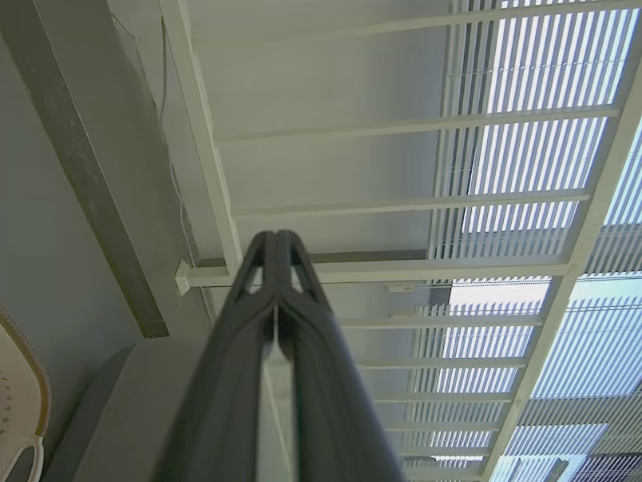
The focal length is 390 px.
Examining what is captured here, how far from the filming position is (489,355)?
130.9cm

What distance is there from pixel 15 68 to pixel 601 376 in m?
1.936

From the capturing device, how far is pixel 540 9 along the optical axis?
81.5 centimetres

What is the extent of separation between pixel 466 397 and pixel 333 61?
3.795ft

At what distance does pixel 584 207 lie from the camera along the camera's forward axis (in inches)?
36.93

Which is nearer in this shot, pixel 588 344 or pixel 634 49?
pixel 634 49

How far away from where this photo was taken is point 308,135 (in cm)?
79.7

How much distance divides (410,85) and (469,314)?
2.228 feet

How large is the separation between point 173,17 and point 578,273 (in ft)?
3.525

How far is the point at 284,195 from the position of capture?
1057mm

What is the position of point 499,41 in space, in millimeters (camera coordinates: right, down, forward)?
(367, -412, 837)

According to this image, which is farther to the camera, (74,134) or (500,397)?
(500,397)

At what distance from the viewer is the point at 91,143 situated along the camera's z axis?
63.5 cm

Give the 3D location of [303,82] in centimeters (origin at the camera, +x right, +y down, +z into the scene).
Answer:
(-4.4, -38.3, 92.9)

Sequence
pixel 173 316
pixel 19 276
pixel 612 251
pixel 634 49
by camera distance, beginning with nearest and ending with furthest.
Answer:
pixel 19 276 → pixel 634 49 → pixel 173 316 → pixel 612 251

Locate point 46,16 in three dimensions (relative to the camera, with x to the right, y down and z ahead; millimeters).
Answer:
(-420, -348, 519)

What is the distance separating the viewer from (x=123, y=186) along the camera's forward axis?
29.32 inches

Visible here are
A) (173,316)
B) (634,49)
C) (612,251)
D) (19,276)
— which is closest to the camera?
(19,276)

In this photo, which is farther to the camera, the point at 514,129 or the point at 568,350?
the point at 568,350

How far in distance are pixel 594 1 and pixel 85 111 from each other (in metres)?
0.988

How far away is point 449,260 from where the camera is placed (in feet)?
3.446

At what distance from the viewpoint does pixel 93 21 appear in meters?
0.653

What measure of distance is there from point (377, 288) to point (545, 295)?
0.446 meters
